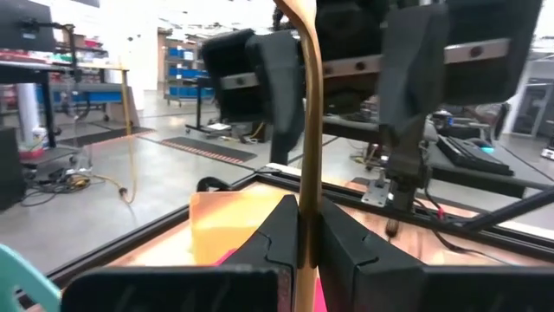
- is the gold fork at <312, 130> nearer to camera compared to the spot at <144, 128>
- yes
- is the spot at <82, 26> nearer to camera compared to the spot at <313, 191>
- no
- is the spot at <285, 69> nearer to camera compared to the spot at <229, 118>
- yes
- Is the separation between the spot at <54, 17> and the camera under 6 metres?
- yes
